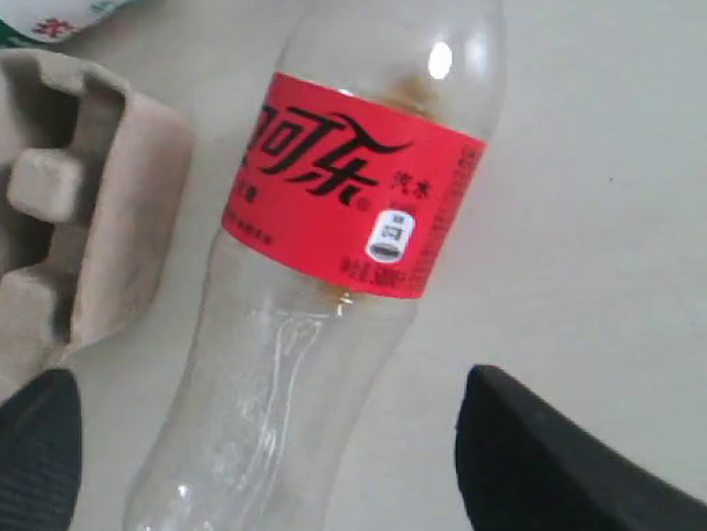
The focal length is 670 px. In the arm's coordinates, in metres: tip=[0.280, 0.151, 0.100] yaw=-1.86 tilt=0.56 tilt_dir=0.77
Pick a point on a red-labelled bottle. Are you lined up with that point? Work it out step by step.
Red-labelled bottle: at (312, 277)
Spot straight below the gripper: (424, 313)
Offset right in the picture ≈ -0.014 m
Offset up in the picture ≈ 0.018 m
Picture right, in the arm's axes = (cos(yaw), sin(yaw)) = (cos(-1.86), sin(-1.86)) = (-0.285, -0.958)
Picture up, in the arm's axes = (-sin(yaw), cos(yaw)) = (0.958, -0.285)
Move = offset right · picture right + offset up · picture up = -0.014 · (-0.285, -0.958) + 0.018 · (0.958, -0.285) = (0.021, 0.008) m
Goal = tip + move = (0.280, 0.151) + (0.021, 0.008) = (0.301, 0.159) m
Distance to move = √(0.021² + 0.008²) = 0.022 m
Lined up (within 0.02 m)? 0.022 ≥ 0.02, so no
